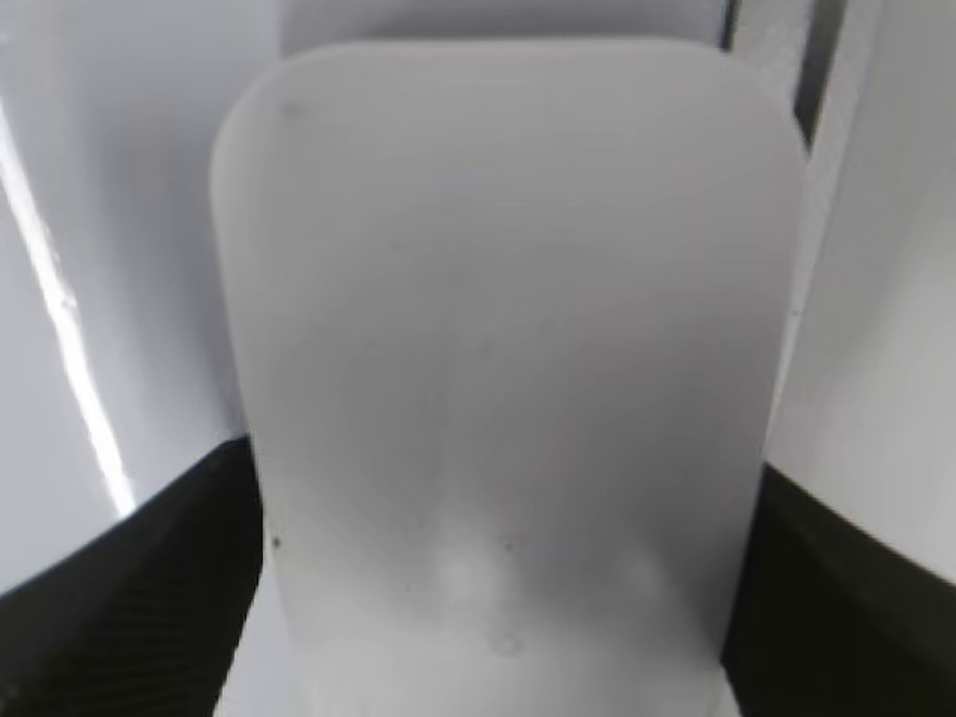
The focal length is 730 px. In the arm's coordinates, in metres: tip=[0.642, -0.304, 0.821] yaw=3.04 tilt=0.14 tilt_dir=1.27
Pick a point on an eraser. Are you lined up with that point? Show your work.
Eraser: at (508, 344)
Where the gripper would land: (474, 485)
Gap right in the picture ≈ 0.004 m
Gap up in the picture ≈ 0.039 m
Picture right, in the arm's axes = (cos(yaw), sin(yaw)) = (cos(3.04), sin(3.04)) = (-0.995, 0.101)
Picture up, in the arm's axes = (-sin(yaw), cos(yaw)) = (-0.101, -0.995)
Move = gap right × picture right + gap up × picture up = 0.004 × (-0.995, 0.101) + 0.039 × (-0.101, -0.995) = (-0.008, -0.038) m
New position = tip + move = (0.642, -0.304) + (-0.008, -0.038) = (0.634, -0.342) m
Distance to move = √((-0.008)² + (-0.038)²) = 0.039 m
Lined up (within 0.02 m)? 0.039 ≥ 0.02, so no
